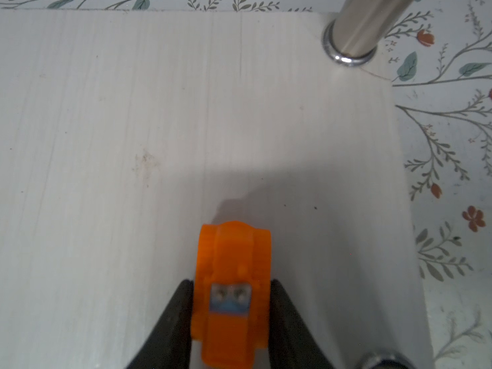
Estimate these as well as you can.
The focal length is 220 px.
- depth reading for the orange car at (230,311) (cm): 7
